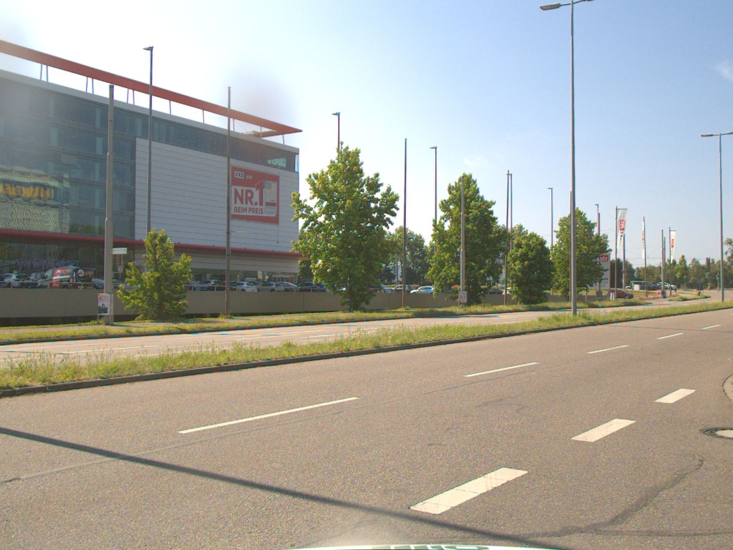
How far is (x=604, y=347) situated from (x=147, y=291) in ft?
76.2

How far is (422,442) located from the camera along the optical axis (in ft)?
24.5

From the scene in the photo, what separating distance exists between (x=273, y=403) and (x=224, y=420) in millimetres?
1223

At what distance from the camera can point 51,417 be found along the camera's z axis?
342 inches

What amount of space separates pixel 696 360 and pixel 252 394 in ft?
34.2

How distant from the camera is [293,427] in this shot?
822cm

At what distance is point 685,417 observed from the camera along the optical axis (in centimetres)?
883

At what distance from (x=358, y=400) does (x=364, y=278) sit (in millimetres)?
38008

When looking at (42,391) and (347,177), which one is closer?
(42,391)

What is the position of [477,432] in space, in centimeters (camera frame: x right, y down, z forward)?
(119, 161, 791)

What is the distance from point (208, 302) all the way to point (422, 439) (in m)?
37.9

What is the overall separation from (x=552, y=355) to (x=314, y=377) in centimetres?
660

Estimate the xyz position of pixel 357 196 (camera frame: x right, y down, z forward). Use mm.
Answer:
(-564, -4762, 47416)

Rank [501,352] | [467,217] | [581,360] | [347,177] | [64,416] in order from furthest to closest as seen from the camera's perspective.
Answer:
[467,217] > [347,177] > [501,352] > [581,360] > [64,416]

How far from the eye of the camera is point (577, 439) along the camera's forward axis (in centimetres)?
757

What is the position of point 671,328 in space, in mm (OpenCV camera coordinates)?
(10876, 1835, 26042)

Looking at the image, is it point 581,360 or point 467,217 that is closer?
point 581,360

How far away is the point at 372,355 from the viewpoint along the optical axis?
16.1 metres

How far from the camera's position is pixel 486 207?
2292 inches

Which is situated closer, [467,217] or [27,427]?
[27,427]

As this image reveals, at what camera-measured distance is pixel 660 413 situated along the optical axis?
357 inches

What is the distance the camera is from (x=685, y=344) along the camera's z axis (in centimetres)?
2011

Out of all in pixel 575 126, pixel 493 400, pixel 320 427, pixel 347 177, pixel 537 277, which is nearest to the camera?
pixel 320 427
